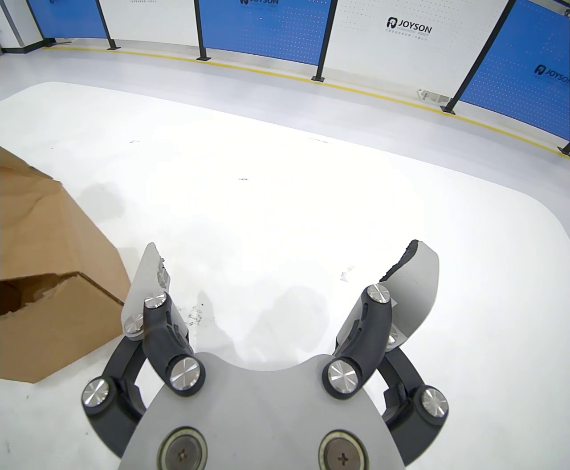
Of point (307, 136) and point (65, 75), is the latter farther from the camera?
Yes.
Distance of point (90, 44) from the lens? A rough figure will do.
Approximately 2.74 m.
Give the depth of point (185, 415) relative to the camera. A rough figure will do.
About 0.05 m from the camera.
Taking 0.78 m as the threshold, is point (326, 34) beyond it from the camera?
Yes.
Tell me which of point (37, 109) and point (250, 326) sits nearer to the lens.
Point (250, 326) is nearer.
